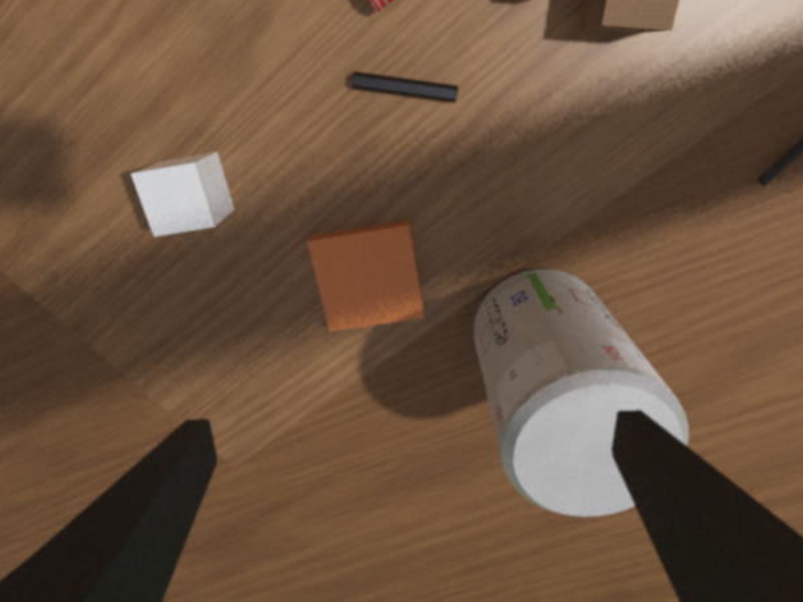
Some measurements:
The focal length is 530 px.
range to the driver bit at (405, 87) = 253 mm
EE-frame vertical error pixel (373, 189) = 16 mm up
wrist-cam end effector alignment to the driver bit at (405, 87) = 1 mm to the left, 68 mm up
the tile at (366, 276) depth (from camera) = 290 mm
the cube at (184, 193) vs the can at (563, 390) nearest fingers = the can
